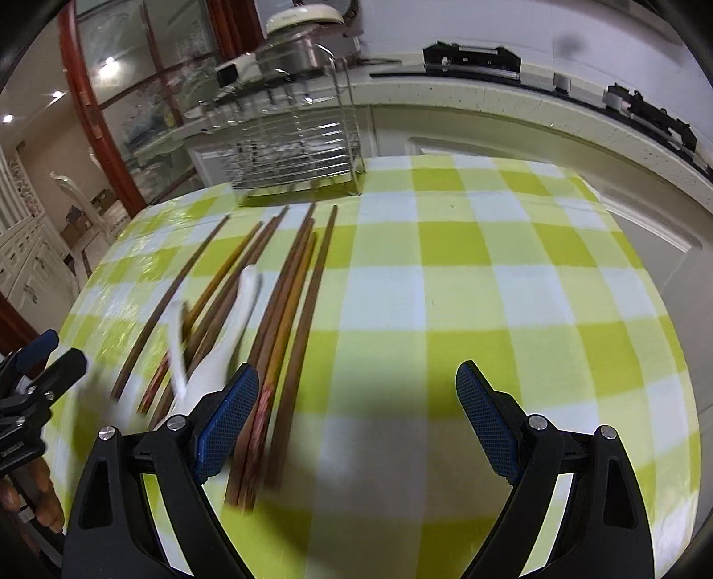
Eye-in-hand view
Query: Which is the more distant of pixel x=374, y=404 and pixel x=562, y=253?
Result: pixel x=562, y=253
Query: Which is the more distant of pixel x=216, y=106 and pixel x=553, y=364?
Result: pixel x=216, y=106
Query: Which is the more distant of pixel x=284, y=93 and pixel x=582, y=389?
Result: pixel x=284, y=93
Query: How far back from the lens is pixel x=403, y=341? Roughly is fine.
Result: ~17 centimetres
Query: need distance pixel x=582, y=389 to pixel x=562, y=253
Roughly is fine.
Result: ~13 centimetres
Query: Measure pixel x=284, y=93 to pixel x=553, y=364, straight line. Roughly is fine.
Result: ~30 centimetres
